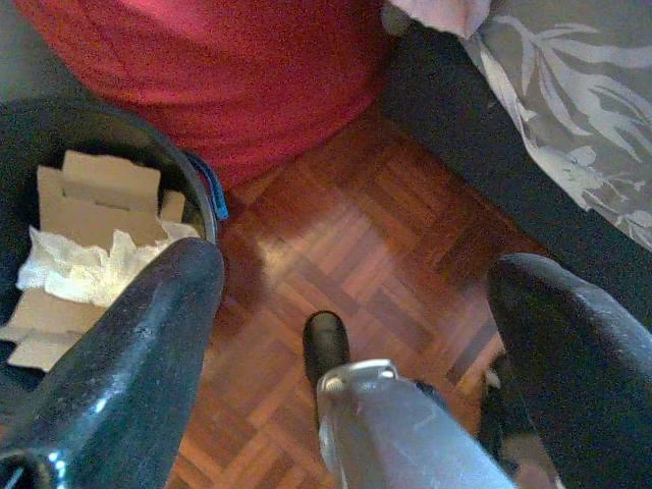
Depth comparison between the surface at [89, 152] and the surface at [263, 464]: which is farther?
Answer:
the surface at [263, 464]
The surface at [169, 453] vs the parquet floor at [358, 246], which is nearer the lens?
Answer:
the surface at [169, 453]
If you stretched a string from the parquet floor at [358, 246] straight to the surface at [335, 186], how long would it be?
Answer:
10.8 cm
